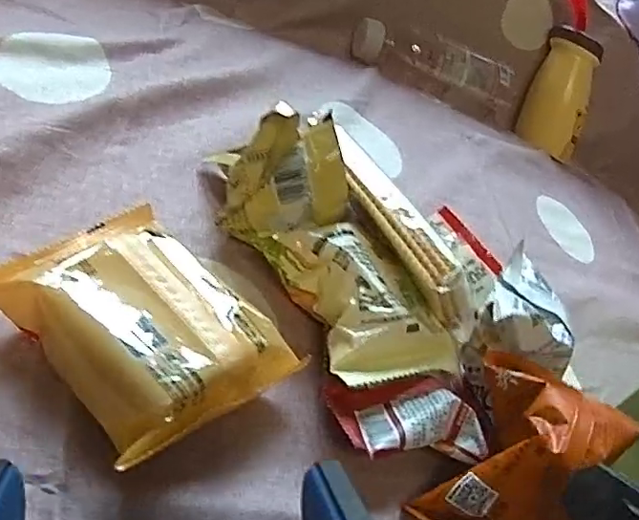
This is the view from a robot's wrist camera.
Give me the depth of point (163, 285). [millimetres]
191 millimetres

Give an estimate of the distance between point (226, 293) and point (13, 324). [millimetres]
76 millimetres

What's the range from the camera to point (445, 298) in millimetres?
240 millimetres

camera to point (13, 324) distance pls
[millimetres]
181 millimetres

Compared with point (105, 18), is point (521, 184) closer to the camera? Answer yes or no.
no

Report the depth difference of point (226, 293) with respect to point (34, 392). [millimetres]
34 millimetres

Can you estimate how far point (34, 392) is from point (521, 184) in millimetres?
408 millimetres

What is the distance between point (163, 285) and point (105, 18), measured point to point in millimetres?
239 millimetres

